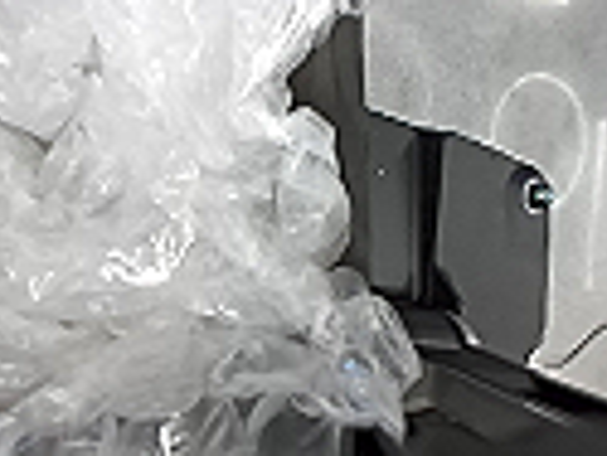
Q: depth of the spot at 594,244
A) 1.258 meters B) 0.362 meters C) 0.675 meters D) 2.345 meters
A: A) 1.258 meters
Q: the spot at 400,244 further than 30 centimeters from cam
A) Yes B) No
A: A) Yes
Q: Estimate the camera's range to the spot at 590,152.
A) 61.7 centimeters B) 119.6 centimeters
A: B) 119.6 centimeters
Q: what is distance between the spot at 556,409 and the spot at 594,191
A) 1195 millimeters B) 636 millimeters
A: A) 1195 millimeters
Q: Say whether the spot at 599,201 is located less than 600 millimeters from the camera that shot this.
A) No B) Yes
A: A) No
